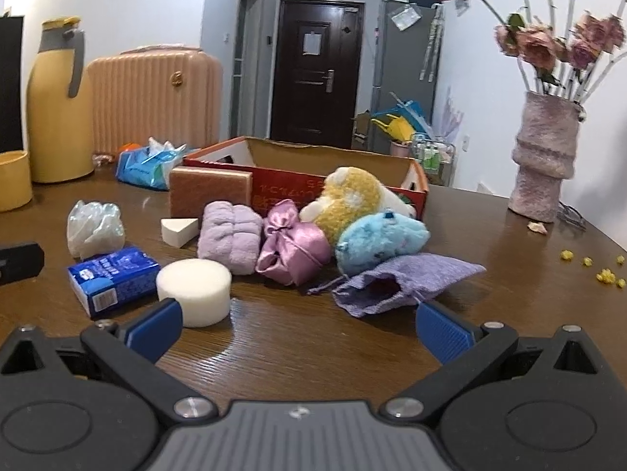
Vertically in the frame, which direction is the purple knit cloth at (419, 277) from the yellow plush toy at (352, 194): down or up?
down
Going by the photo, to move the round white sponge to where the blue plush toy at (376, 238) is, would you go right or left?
right
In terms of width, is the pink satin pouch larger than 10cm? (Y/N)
N
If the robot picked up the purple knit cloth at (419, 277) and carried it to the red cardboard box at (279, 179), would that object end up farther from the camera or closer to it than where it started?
farther
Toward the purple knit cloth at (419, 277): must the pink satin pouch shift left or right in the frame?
right
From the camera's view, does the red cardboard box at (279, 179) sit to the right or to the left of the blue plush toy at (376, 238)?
left
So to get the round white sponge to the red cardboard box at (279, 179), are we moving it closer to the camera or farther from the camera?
farther
